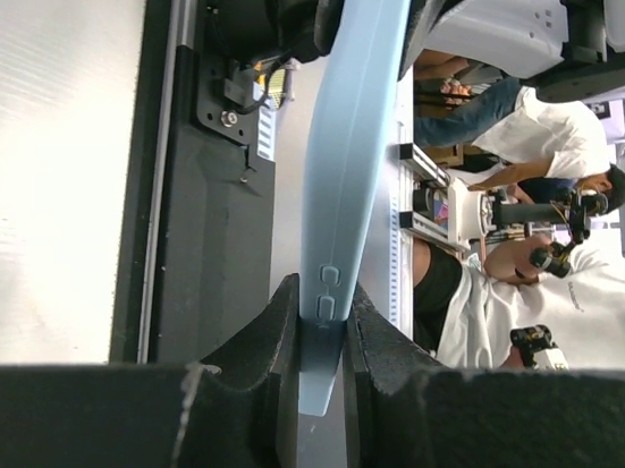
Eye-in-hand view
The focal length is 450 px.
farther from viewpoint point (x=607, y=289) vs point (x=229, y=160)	point (x=607, y=289)
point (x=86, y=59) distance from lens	29.1 centimeters
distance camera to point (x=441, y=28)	35.8 centimeters
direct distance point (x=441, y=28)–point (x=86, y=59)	26.6 centimeters
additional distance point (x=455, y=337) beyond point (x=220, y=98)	66.5 centimeters
